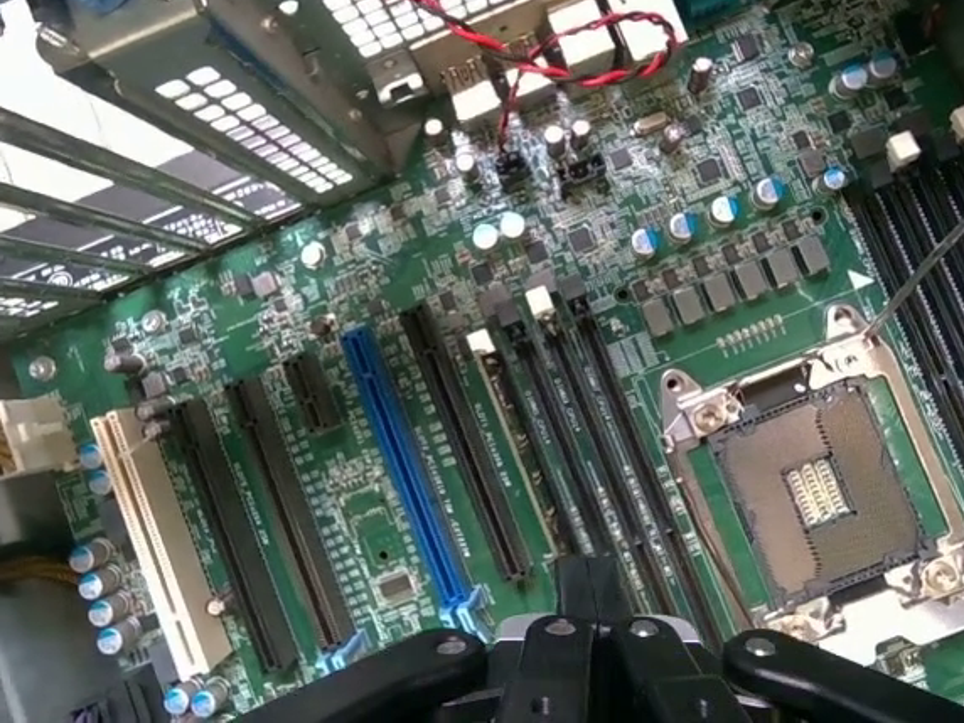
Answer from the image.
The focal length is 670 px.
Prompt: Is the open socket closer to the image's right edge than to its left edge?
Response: yes

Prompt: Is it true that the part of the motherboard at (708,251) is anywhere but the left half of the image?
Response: yes

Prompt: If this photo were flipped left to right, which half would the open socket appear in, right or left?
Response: left

